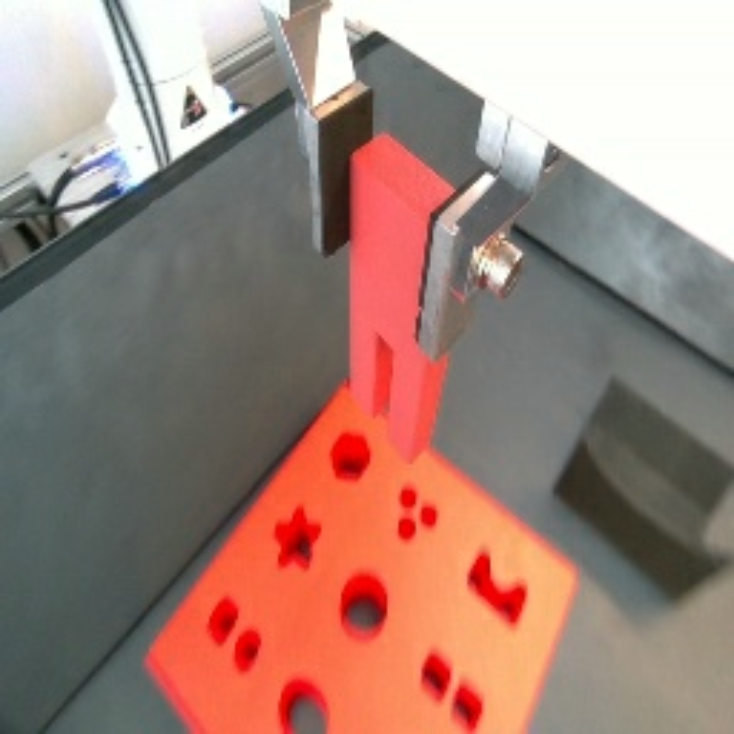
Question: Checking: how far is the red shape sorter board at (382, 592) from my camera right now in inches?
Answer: Its depth is about 13.6 inches.

